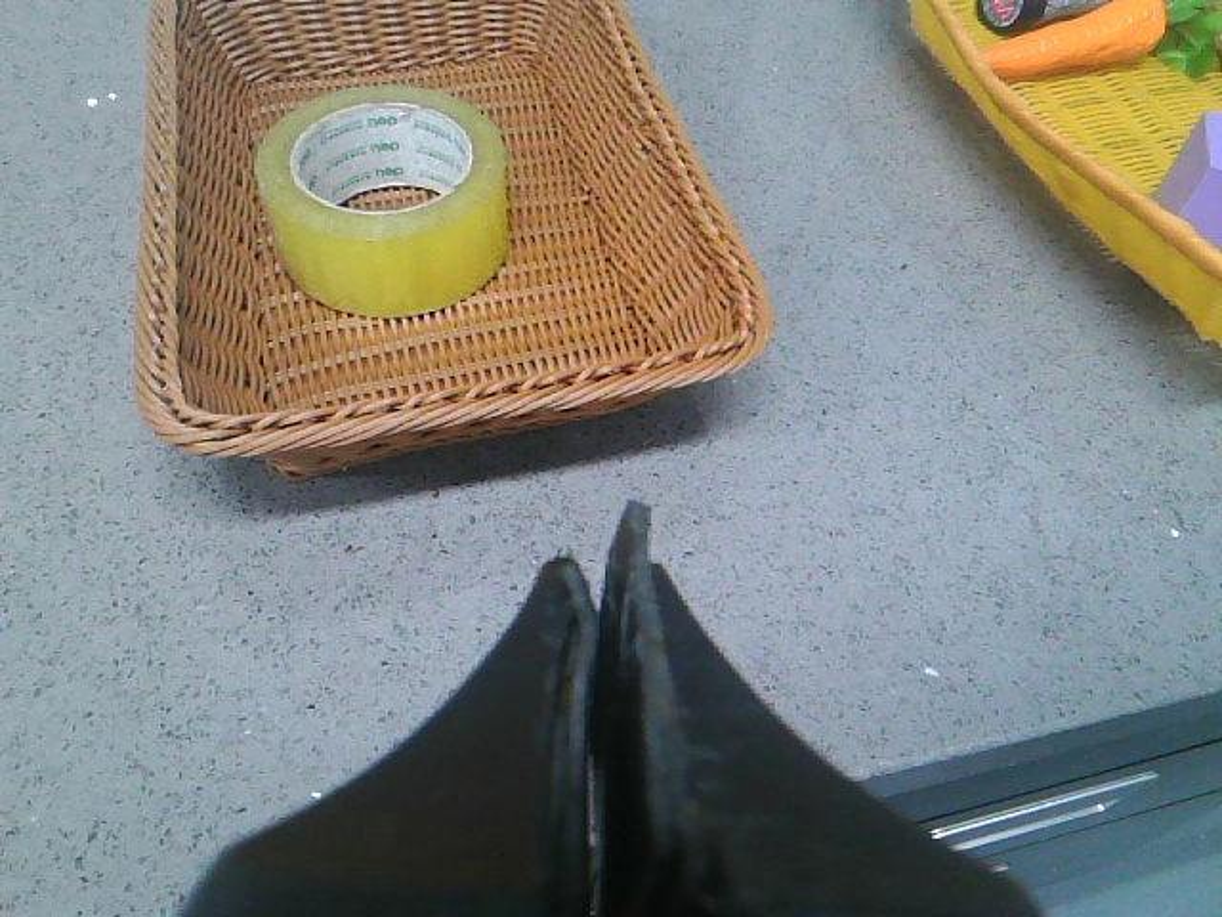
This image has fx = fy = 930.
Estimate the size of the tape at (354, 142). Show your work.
True size ≈ 10.4 cm
Edge pixels: (264, 201), (506, 201)
Size in pixels = 506 - 264 = 242 px
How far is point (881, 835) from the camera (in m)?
0.06
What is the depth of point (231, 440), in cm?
32.4
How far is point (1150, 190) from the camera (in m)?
0.54
